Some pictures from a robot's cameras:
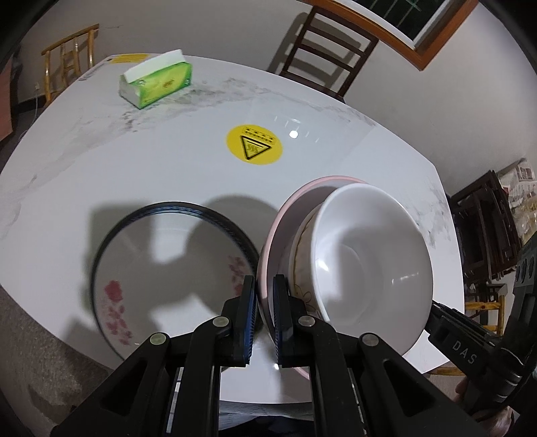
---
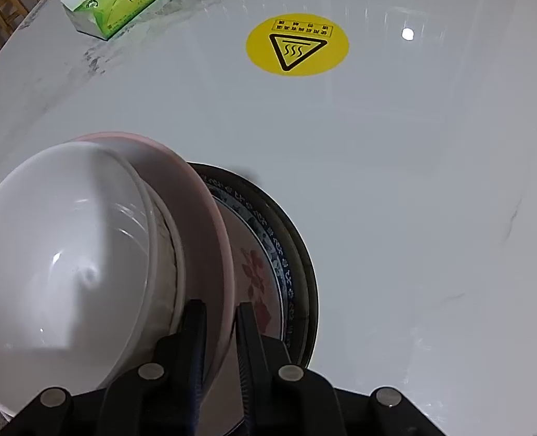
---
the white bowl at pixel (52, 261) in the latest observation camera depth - 13.7 centimetres
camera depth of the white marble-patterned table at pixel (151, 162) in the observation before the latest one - 26.2 centimetres
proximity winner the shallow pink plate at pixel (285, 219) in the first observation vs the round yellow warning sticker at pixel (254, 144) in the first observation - the shallow pink plate
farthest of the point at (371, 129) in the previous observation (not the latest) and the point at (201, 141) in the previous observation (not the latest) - the point at (371, 129) in the previous observation (not the latest)
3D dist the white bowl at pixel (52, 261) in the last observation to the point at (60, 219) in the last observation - 2.4 centimetres
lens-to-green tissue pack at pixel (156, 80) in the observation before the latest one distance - 26.9 centimetres
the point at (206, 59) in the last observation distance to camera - 27.7 centimetres
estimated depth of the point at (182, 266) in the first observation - 21.8 centimetres
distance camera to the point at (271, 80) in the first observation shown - 44.8 centimetres
